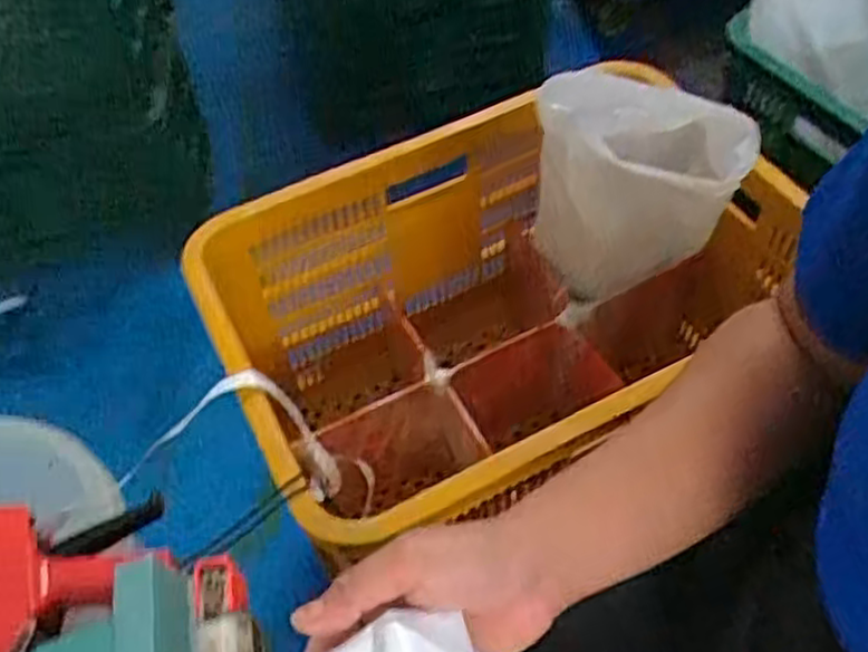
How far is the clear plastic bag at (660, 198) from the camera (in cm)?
83.1
